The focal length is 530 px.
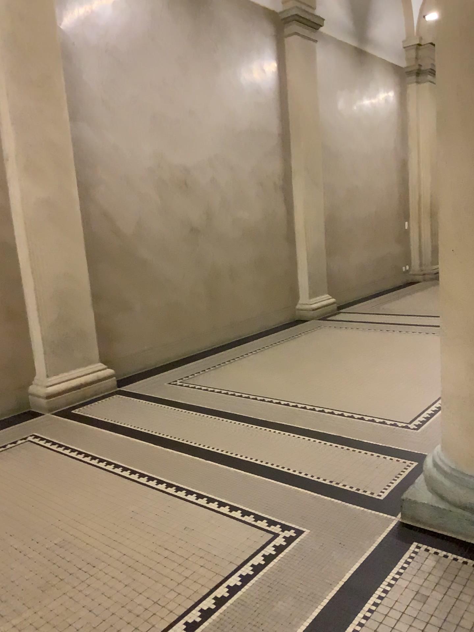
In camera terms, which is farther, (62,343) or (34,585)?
(62,343)

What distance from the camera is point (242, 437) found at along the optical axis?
362cm

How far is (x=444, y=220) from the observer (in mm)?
2256

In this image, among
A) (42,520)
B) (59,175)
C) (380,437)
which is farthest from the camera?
(59,175)

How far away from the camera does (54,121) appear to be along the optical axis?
4.44 meters

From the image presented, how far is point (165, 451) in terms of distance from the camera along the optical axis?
11.4 ft

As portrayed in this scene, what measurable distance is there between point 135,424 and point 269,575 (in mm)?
2080

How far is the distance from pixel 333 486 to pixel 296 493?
0.21 metres

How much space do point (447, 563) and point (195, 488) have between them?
1344 mm

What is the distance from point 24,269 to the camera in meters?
4.40

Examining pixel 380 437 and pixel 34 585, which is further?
pixel 380 437

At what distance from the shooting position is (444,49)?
2.17 m

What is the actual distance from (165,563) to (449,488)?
4.29 feet

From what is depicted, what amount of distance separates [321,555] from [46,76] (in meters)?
4.16

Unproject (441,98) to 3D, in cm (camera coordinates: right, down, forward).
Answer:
(86, -88, 219)

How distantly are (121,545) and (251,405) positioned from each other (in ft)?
6.40

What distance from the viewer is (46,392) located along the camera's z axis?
4438mm

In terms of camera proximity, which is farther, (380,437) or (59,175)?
(59,175)

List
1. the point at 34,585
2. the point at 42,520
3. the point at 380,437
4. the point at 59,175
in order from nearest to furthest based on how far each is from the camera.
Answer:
the point at 34,585
the point at 42,520
the point at 380,437
the point at 59,175

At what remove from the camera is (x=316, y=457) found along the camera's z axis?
3.22 metres

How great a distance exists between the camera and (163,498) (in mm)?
2838

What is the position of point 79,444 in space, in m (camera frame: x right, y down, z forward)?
(-1.11, 0.95, 3.70)

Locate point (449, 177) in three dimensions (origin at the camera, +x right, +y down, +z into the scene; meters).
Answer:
(0.90, -0.55, 2.21)
